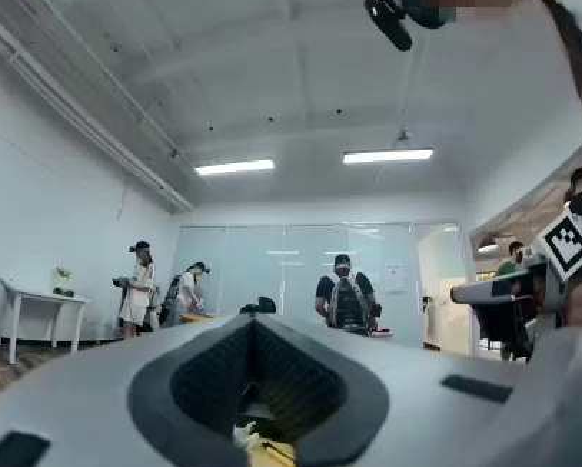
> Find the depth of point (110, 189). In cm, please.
241.2
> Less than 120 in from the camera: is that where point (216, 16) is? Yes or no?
yes
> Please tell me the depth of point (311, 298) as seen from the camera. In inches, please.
128.8
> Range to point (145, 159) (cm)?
290.4
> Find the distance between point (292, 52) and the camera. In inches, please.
80.8
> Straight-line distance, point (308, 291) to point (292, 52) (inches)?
127.6
